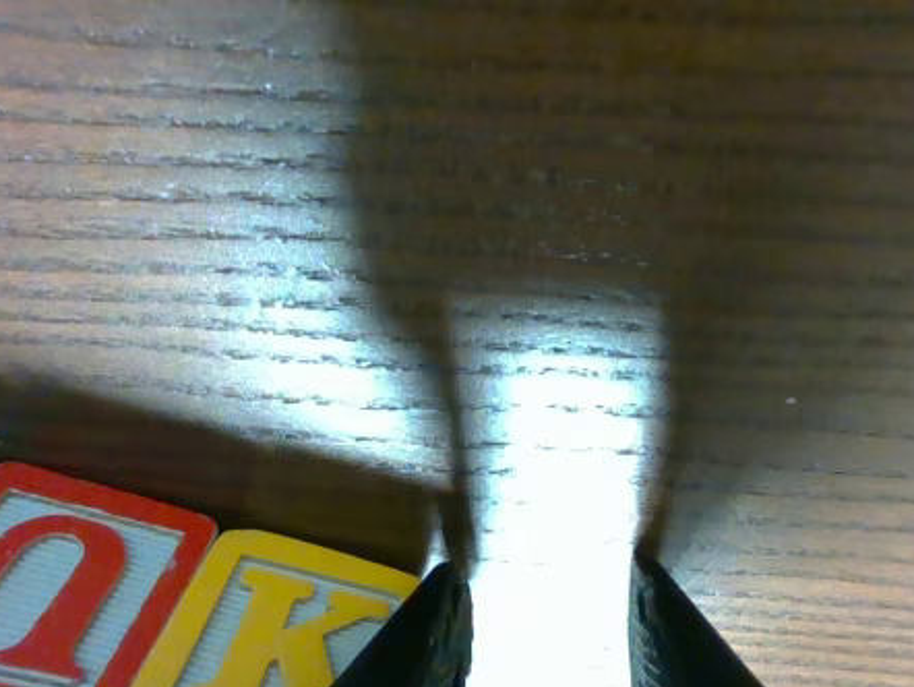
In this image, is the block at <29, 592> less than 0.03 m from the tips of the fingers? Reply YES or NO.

NO

